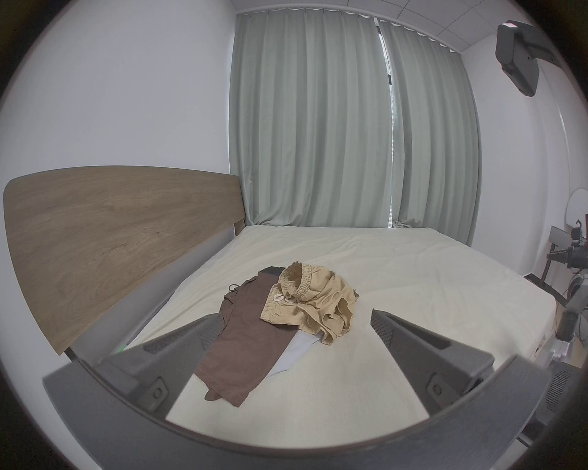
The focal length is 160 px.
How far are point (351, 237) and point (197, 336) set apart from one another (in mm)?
1186

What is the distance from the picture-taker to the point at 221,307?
17.34 inches

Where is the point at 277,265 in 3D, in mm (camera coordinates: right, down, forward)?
(-78, 144, 748)

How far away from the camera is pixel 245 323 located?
36.6 cm

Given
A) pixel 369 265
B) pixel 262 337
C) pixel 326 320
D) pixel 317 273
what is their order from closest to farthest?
pixel 262 337
pixel 326 320
pixel 317 273
pixel 369 265

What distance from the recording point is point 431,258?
0.764m

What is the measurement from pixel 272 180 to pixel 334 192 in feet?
1.915

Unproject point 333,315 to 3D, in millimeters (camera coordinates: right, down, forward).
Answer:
(112, 226, 412)

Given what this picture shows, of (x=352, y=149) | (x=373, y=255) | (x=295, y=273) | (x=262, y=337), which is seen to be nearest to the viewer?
(x=262, y=337)

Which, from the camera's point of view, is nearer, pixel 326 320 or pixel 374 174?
pixel 326 320

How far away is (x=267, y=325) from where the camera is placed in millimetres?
367

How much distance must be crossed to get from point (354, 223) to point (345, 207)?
18.8 centimetres

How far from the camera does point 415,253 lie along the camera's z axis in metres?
0.837

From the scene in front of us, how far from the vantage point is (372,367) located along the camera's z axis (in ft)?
0.903

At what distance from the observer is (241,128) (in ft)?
3.875

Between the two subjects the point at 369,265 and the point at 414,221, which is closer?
the point at 369,265

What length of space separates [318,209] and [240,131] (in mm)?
1001

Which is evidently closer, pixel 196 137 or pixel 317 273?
pixel 317 273

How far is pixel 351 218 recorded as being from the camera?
4.886 ft

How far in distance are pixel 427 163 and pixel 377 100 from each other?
0.799m

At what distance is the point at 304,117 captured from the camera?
1.179 meters

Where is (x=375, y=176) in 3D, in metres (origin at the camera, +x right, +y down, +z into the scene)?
(0.768, -0.555, 1.342)

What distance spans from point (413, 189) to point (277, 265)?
1508 mm
